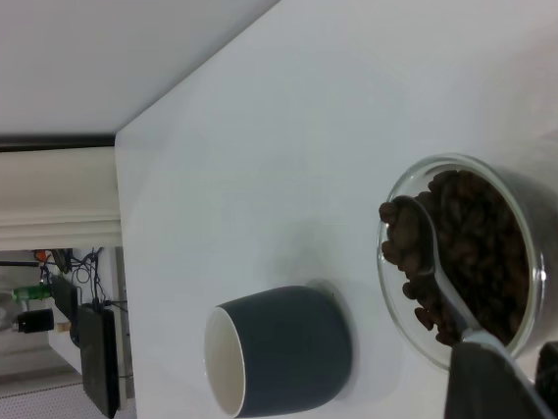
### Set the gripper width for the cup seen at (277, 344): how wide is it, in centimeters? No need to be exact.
11 cm wide.

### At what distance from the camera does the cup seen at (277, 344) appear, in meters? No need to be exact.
It's roughly 0.40 m from the lens.

